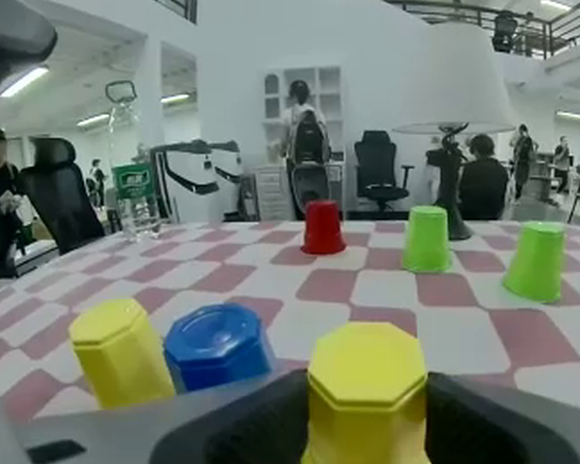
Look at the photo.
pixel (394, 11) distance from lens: 260.7cm
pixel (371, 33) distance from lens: 274.8cm
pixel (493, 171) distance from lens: 197.8cm
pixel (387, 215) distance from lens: 324.3cm
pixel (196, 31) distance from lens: 335.8cm
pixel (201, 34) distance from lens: 335.2cm
